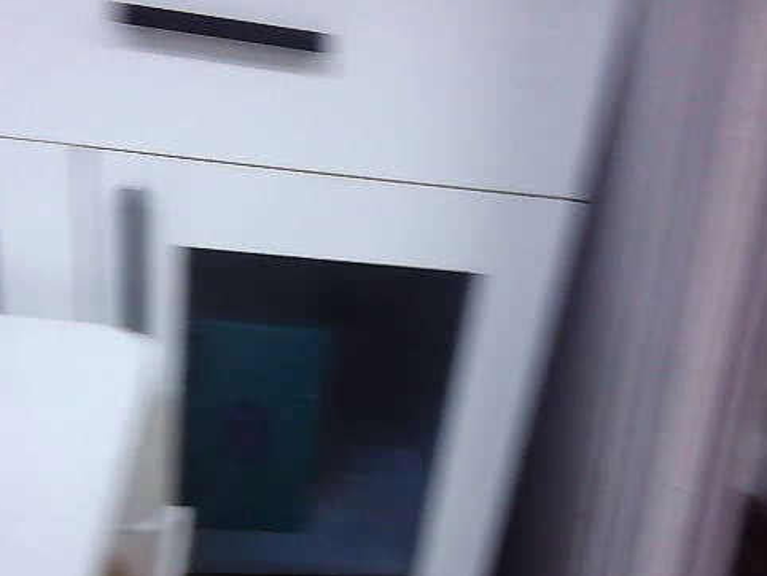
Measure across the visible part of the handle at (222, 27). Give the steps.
Physical size ≈ 14.8 cm
Opposite edges: (115, 12), (325, 43)
Size in pixels = √((325 − 115)² + (43 − 12)²) = 212 px
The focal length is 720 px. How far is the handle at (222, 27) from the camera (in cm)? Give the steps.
Depth = focal length × physical size / size in pixels = 720 × 14.8 / 212 = 50.3 cm
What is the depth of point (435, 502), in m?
0.717
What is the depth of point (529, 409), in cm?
68.8
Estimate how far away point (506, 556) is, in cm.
79.8
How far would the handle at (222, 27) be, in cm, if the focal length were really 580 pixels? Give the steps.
Depth = focal length × physical size / size in pixels = 580 × 14.8 / 212 = 40.5 cm
